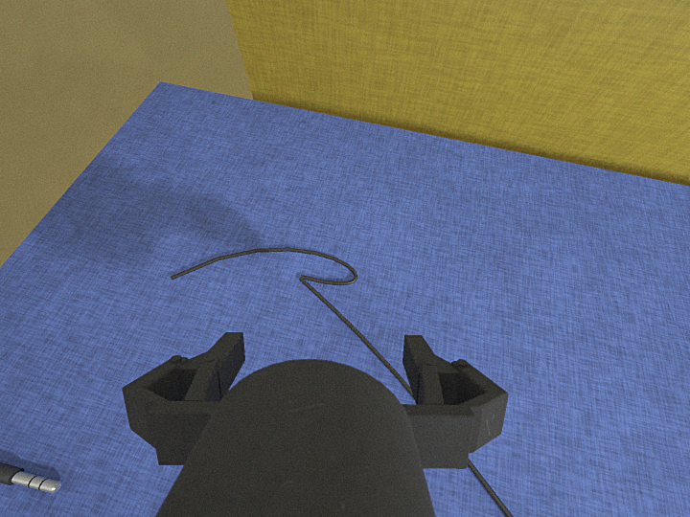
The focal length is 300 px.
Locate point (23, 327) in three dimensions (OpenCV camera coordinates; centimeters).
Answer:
(-26.1, 5.6, 24.3)

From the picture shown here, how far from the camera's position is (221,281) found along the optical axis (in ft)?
0.87

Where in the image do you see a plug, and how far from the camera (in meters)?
(27,479), 0.193 meters

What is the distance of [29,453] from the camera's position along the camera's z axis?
0.20 meters

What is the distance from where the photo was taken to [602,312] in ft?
0.85

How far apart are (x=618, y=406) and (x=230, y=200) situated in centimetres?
37.4

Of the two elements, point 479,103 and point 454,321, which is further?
point 479,103

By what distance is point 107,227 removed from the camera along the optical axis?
286 mm

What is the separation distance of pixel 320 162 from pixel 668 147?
614 millimetres

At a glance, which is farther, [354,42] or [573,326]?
[354,42]

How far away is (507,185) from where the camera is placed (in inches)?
12.59

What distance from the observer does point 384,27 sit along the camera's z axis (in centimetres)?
46.1

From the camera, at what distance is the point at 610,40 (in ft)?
1.33

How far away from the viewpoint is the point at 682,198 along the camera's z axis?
0.32 m

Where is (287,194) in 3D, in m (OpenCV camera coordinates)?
(-0.060, -0.066, 0.308)

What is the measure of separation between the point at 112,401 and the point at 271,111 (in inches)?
12.96

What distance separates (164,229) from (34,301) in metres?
0.12
